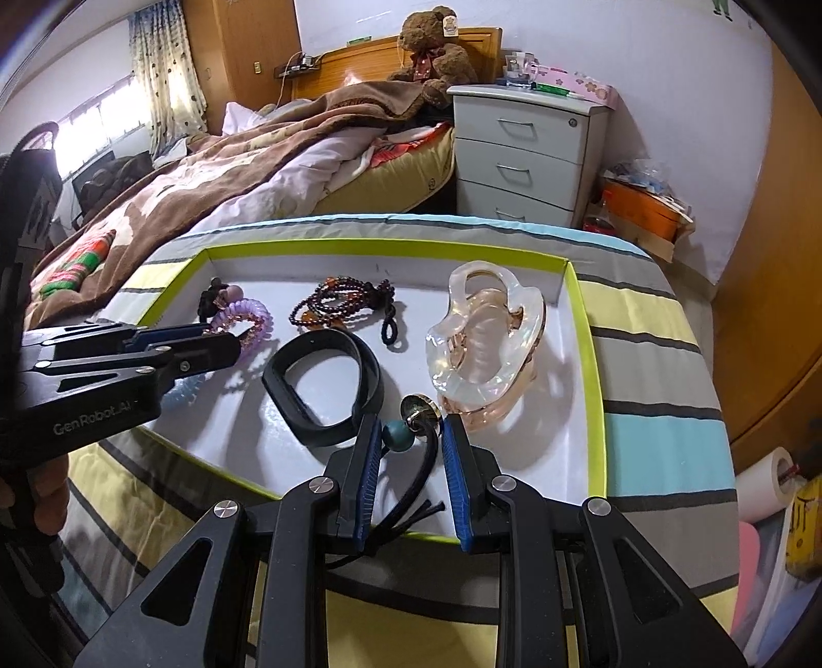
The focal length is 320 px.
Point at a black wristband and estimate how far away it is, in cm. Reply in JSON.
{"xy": [312, 434], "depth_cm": 12.4}
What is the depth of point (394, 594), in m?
0.094
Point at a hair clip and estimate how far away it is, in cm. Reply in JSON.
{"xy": [486, 402], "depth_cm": 10.8}
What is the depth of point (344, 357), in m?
0.168
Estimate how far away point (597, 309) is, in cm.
18.0
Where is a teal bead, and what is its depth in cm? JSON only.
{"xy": [398, 437], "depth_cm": 11.7}
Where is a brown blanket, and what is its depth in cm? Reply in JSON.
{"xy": [164, 205], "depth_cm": 54.4}
